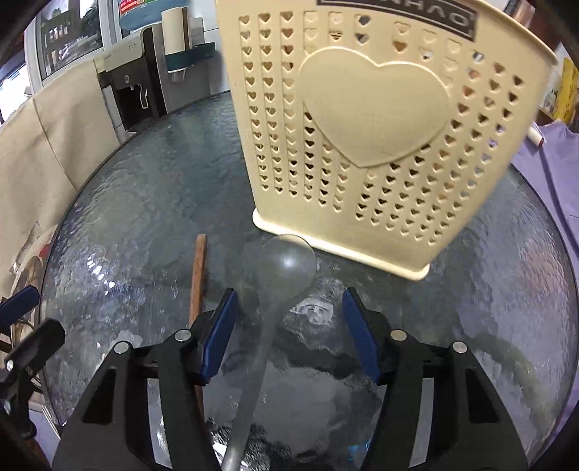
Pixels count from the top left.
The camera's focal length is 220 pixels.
**What distance is the spot at (290, 89) from the camera at?**
0.076 meters

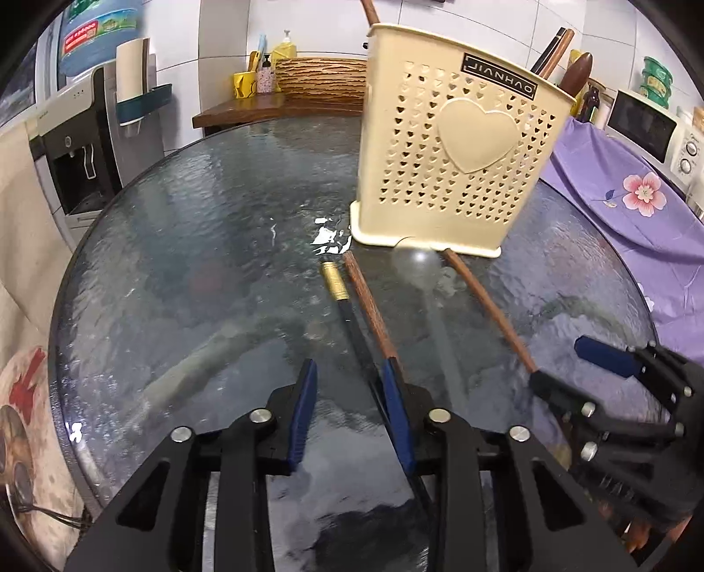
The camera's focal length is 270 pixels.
**What distance is the spot at (196, 211) from the camera at?**
0.220 meters

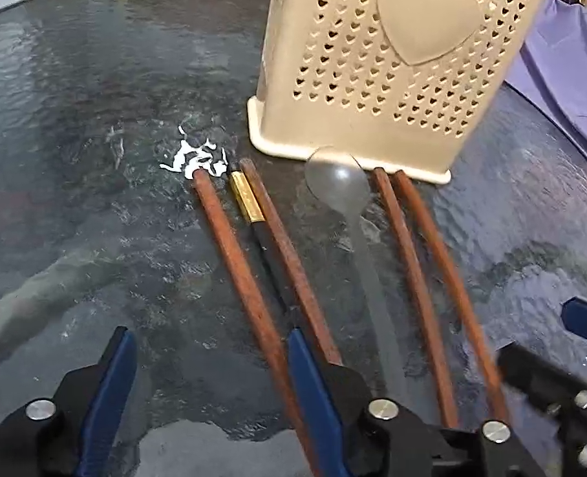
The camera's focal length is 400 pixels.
**What distance is the spot at (105, 128) from the camera at?**
0.201 meters

